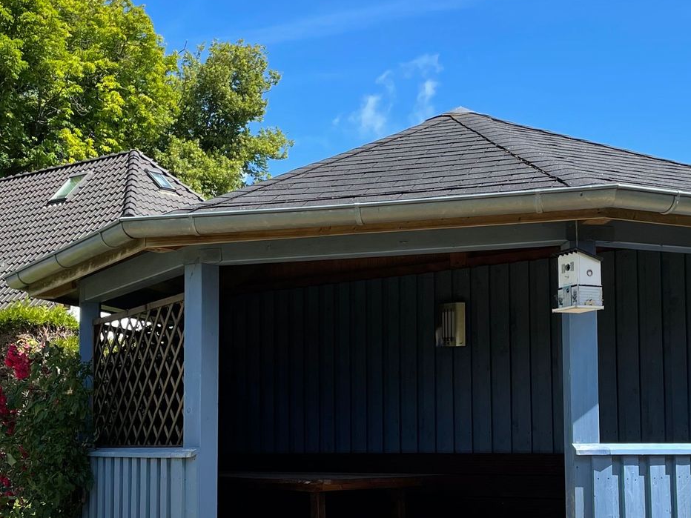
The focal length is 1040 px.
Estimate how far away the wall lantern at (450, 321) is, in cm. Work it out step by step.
Endpoints: (451, 301), (451, 347)
Physical size: about 34.7 cm
Size in the image = 347 - 301 = 46 px
Distance = focal length * physical size / size in the image = 1040 * 34.7 / 46 = 784.5 cm
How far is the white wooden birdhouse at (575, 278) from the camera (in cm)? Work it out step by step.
Endpoints: (577, 250), (577, 314)
Physical size: about 31.4 cm
Size in the image = 314 - 250 = 64 px
Distance = focal length * physical size / size in the image = 1040 * 31.4 / 64 = 510.2 cm
